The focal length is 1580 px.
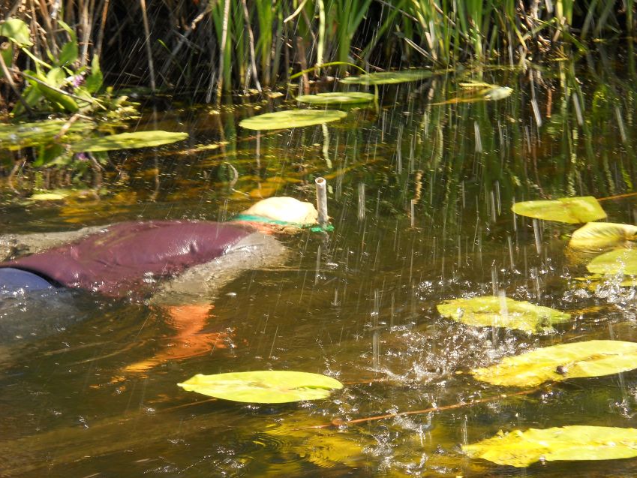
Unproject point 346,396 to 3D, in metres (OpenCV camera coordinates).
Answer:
(0.06, 0.35, 3.49)

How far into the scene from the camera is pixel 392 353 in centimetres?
392

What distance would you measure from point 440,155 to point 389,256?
2.24 metres

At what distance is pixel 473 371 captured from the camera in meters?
3.67

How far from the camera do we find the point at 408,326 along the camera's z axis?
4.23 metres

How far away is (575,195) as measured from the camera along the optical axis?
6.13 m

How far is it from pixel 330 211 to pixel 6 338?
2.12m

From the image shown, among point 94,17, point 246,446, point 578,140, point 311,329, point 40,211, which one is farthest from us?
point 94,17

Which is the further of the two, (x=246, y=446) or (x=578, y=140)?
(x=578, y=140)

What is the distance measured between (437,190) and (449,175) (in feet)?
1.28

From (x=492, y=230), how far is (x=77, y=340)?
186cm

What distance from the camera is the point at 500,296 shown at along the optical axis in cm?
450

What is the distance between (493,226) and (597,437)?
2.82 meters

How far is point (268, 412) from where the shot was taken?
11.0 ft

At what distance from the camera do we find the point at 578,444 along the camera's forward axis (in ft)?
9.33

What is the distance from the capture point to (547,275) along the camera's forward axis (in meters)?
4.79

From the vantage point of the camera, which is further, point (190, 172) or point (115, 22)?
point (115, 22)

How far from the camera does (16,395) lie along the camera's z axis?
3609mm

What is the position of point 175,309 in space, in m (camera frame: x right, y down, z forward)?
(-0.42, 0.21, 4.66)

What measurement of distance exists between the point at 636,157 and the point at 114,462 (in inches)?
173

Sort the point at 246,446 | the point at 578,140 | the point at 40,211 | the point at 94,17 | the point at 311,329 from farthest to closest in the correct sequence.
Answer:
the point at 94,17 → the point at 578,140 → the point at 40,211 → the point at 311,329 → the point at 246,446

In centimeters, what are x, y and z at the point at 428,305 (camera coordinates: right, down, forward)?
(31, 19, 448)

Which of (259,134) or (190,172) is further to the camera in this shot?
(259,134)
